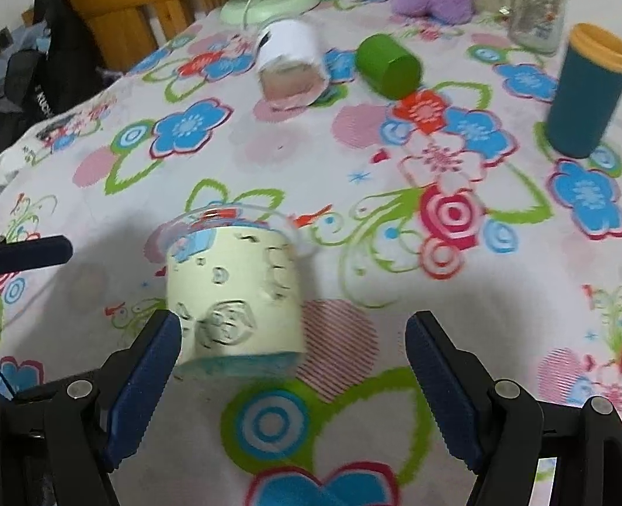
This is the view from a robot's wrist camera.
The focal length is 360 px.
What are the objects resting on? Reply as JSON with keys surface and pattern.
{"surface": "cloth-covered table", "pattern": "flowers, circles and leaves"}
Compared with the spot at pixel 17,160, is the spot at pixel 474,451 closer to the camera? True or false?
true
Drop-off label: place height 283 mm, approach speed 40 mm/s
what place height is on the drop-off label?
283 mm
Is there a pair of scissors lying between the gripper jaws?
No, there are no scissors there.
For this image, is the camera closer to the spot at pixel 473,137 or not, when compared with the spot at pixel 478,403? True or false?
false
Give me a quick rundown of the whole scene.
A dark two-jaw gripper is in the foreground, with a pale yellow cylindrical item with printed drawings near its left jaw. Further back are a green cylinder, a white container on its side, a dark teal container with an orange-tan top and something purple. Part of a wooden chair and some dark items show at the top left.
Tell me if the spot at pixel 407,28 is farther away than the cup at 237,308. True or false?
true
